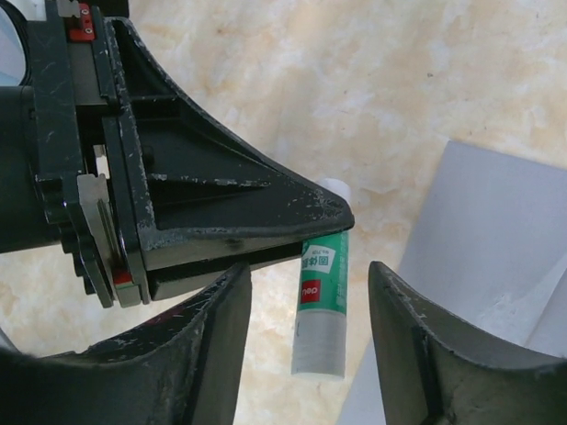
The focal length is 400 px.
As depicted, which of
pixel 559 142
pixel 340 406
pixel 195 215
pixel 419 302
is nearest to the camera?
pixel 419 302

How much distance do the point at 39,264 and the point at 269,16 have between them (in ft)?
1.19

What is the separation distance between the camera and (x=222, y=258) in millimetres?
157

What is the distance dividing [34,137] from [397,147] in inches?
8.44

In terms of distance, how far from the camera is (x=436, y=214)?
0.820ft

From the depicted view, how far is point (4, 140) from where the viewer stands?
127 mm

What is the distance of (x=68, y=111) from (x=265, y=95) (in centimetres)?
23.7

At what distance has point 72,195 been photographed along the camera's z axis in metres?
0.10

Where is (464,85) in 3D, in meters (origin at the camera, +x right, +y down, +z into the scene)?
(0.122, -0.085, 0.257)

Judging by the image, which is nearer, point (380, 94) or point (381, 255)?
point (381, 255)

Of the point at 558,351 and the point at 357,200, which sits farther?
the point at 357,200

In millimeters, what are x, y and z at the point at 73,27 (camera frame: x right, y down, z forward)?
(-74, -65, 147)

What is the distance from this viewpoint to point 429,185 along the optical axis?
0.843 ft

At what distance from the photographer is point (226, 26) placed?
1.261 ft

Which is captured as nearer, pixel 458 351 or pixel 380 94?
pixel 458 351

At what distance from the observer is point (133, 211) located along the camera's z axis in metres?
0.12

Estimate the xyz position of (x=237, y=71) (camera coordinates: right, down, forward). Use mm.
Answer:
(-41, -128, 366)

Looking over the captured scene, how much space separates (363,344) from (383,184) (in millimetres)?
110

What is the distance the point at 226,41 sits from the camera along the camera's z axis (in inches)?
14.98

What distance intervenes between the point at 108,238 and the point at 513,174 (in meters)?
0.22

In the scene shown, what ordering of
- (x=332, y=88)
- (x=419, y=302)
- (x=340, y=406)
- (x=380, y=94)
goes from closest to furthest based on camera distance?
(x=419, y=302), (x=340, y=406), (x=380, y=94), (x=332, y=88)

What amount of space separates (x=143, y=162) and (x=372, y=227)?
0.17 meters

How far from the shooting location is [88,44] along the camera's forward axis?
14.7 cm
